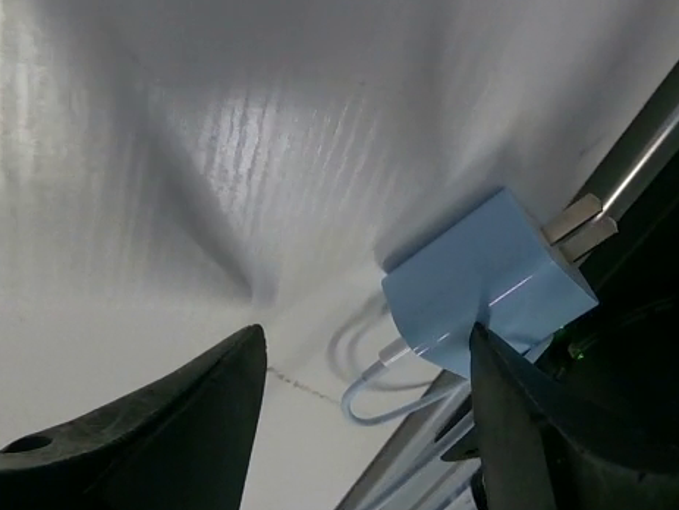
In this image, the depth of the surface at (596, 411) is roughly 9.2 cm.
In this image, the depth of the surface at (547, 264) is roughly 13.5 cm.
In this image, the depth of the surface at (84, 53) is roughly 9.9 cm.
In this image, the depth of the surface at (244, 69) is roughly 10.7 cm.
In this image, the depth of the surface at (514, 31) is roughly 11.2 cm.
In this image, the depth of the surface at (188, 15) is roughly 9.8 cm.
